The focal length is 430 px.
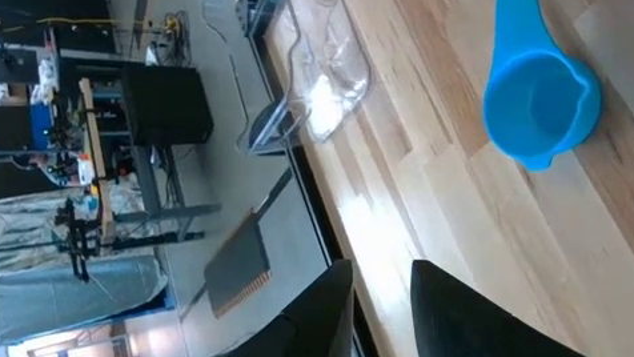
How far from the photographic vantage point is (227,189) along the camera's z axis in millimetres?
3502

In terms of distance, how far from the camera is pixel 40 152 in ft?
13.537

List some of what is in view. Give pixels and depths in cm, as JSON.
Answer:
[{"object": "teal cup", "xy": [538, 89], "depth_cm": 30.8}]

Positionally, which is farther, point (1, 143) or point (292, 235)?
point (1, 143)

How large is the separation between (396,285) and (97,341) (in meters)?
5.256

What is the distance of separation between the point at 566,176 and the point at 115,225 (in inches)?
148.28

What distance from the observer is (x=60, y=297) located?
4.156 meters

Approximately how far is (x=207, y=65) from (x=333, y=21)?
3.387 m

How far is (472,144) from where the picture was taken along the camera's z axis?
37.1cm

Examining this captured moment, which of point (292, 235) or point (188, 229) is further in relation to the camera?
point (188, 229)

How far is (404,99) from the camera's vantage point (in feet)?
1.449

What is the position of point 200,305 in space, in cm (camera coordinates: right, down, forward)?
(-122.0, 134.4, 455.2)

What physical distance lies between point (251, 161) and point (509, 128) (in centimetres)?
281.9

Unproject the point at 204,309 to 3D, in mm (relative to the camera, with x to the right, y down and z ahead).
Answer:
(-1142, 1343, 4406)

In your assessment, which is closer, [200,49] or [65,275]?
[200,49]

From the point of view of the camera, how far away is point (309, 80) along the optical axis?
597 mm

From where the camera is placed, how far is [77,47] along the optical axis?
4676 mm

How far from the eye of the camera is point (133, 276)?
4.601 m
